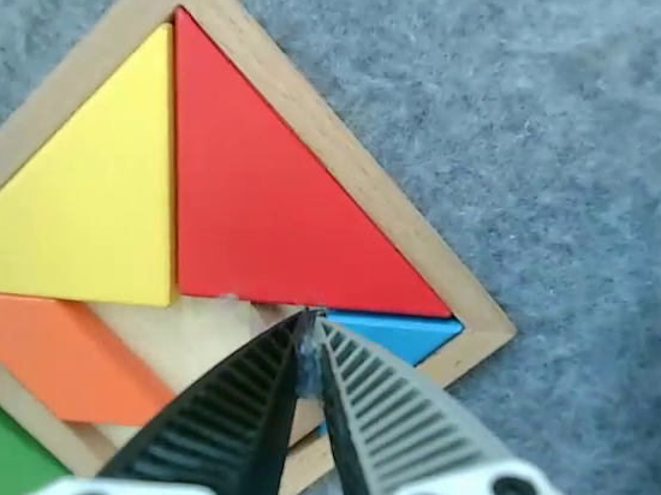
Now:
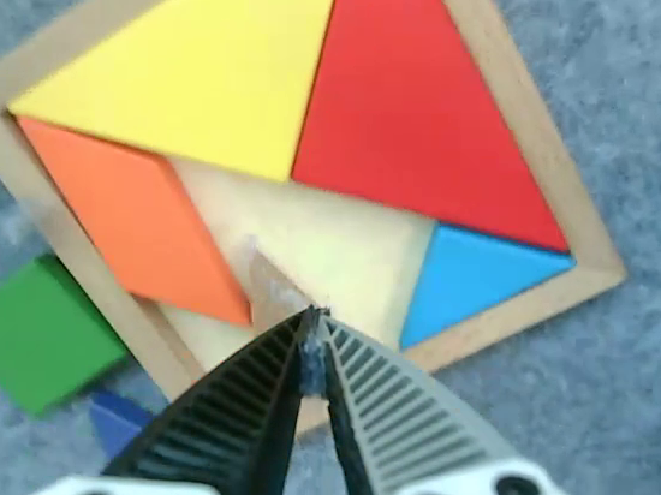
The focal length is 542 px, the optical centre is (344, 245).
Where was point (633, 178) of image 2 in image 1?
[505, 234]
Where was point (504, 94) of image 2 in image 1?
[353, 184]
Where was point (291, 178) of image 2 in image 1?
[176, 296]
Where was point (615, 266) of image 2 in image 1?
[502, 322]
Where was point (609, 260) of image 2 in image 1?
[494, 317]
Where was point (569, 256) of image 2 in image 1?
[454, 321]
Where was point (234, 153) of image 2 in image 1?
[121, 278]
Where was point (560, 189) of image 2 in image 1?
[428, 260]
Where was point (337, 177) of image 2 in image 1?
[218, 284]
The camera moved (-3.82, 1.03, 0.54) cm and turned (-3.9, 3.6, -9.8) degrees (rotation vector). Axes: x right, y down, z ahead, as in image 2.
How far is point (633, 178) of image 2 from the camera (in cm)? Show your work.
Match in image 1: (505, 234)
Lens distortion: small
With the camera's turn undone = (505, 234) rotated by (3.9, -3.6, 9.8) degrees = (472, 222)
Shift in x = 472 − 633 = -161 px
Pixels from centre = 472 − 344 = 128 px
Depth = (focal length × move right − pixels from centre × move ahead) ÷ shift = (542 × (-3.82) − 128 × 0.54) ÷ (-161) = (-2070.44 − 69.12) ÷ (-161) = -2139.56 ÷ (-161) = 13.3 cm
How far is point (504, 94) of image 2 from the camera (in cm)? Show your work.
Match in image 1: (353, 184)
Lens distortion: small
With the camera's turn undone = (353, 184) rotated by (3.9, -3.6, 9.8) degrees = (333, 146)
Shift in x = 333 − 504 = -171 px
Pixels from centre = 333 − 344 = -11 px
Depth = (focal length × move right − pixels from centre × move ahead) ÷ shift = (542 × (-3.82) − (-11) × 0.54) ÷ (-171) = (-2070.44 − (-5.94)) ÷ (-171) = -2064.5 ÷ (-171) = 12.1 cm
